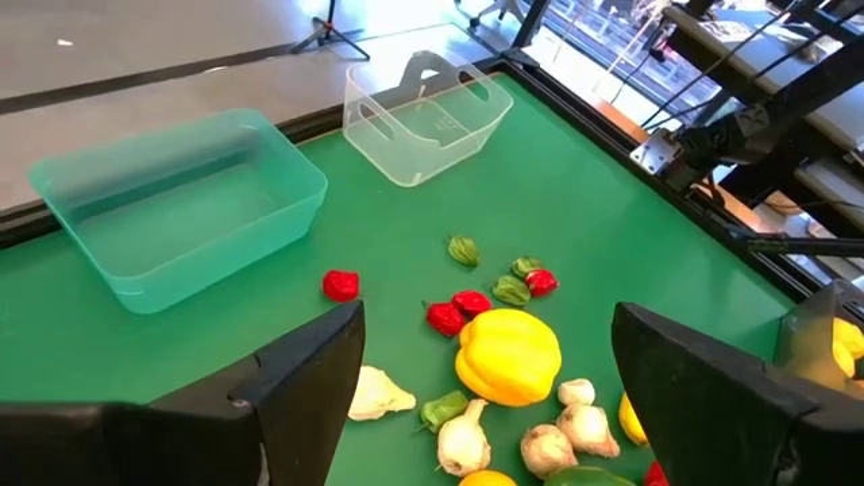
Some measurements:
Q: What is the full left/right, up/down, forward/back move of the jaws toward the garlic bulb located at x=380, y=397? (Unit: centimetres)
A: Left by 5.4 cm / down by 17.0 cm / forward by 18.2 cm
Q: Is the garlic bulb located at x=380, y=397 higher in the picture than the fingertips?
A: No
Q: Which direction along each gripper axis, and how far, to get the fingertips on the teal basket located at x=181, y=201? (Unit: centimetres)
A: Left by 24.8 cm / down by 4.2 cm / forward by 29.6 cm
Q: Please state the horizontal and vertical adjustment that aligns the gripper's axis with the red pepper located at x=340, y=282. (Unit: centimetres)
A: Left by 9.6 cm / down by 10.7 cm
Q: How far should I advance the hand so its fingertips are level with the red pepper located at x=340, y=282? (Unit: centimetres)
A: 25.8 cm
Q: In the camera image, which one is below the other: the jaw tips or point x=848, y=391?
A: Point x=848, y=391
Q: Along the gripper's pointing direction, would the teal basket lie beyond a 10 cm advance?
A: Yes
